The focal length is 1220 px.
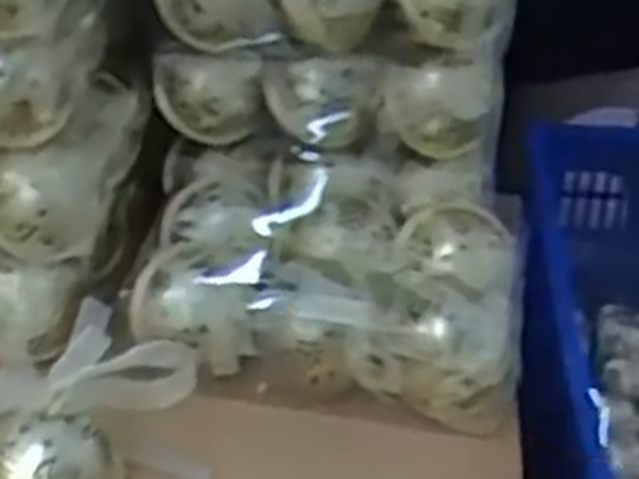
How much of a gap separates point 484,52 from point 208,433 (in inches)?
8.56

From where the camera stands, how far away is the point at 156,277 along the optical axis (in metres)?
0.538

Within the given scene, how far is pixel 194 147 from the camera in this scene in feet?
1.993

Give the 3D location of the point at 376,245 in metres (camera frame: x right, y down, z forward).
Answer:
(0.026, 0.003, 0.561)

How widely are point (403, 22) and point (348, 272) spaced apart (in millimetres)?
124

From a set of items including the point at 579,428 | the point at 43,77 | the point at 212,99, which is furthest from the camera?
the point at 579,428

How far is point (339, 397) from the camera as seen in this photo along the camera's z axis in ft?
1.768

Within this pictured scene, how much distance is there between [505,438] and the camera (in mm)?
539

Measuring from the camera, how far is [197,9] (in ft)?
1.836

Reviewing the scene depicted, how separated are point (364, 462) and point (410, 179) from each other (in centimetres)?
14.4

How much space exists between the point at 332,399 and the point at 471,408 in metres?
0.060

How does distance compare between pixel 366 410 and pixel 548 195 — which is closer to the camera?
pixel 366 410

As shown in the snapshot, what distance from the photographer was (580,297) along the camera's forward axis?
1.573 metres

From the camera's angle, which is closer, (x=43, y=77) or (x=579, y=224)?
(x=43, y=77)

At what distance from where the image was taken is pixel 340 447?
21.79 inches

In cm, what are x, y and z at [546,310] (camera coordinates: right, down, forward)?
(27.9, 8.6, 153.5)

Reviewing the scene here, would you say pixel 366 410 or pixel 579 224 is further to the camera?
pixel 579 224

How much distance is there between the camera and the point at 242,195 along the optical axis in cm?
60.1

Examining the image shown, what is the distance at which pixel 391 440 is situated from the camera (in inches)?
21.57

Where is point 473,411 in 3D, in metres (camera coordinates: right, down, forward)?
(0.065, 0.073, 0.530)

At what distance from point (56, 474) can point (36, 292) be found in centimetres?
10.1

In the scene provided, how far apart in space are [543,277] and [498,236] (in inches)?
39.27

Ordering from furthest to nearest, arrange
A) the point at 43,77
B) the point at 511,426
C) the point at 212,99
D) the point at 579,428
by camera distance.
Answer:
the point at 579,428
the point at 212,99
the point at 511,426
the point at 43,77
